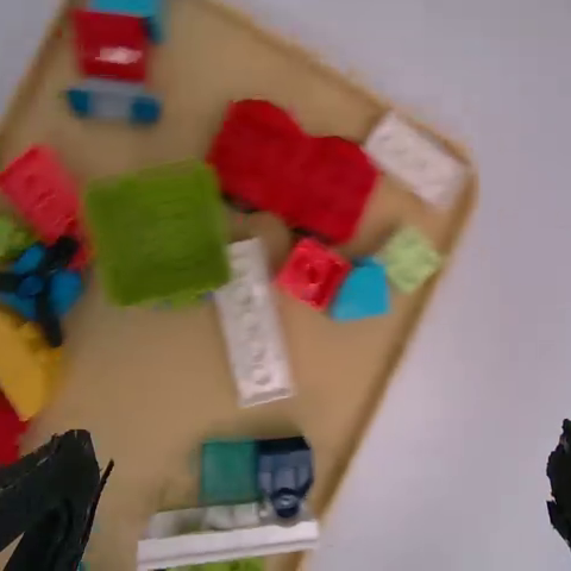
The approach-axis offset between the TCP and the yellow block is 5 inches.
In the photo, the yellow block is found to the left of the gripper.
